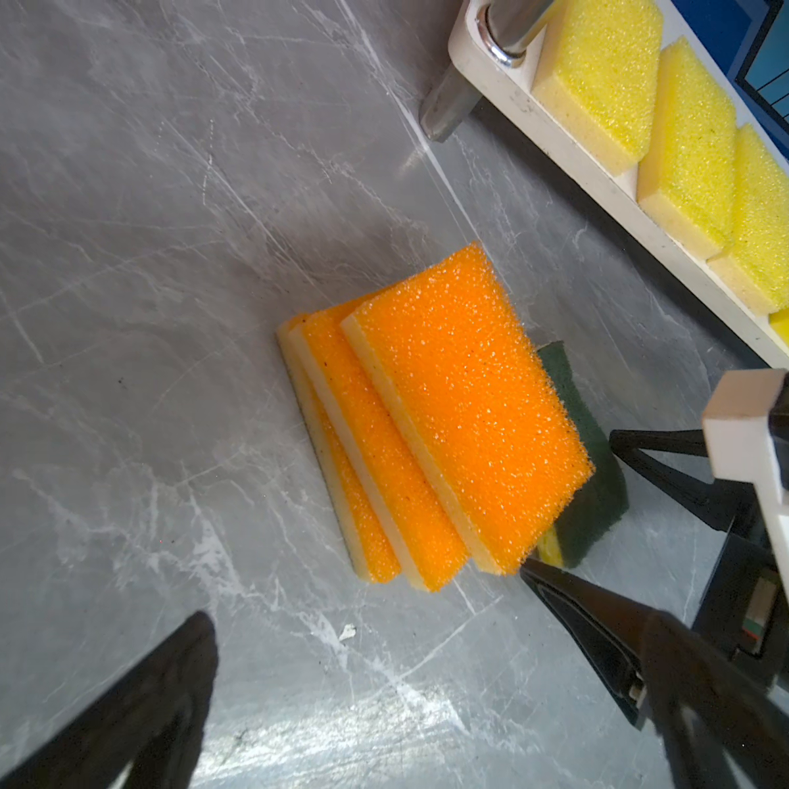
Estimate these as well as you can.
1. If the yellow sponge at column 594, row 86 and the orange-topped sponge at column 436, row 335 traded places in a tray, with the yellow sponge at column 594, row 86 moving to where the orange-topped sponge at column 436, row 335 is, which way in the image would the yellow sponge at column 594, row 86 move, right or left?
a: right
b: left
b: left
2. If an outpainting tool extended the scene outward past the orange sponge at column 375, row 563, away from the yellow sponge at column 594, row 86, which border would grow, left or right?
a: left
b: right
a: left
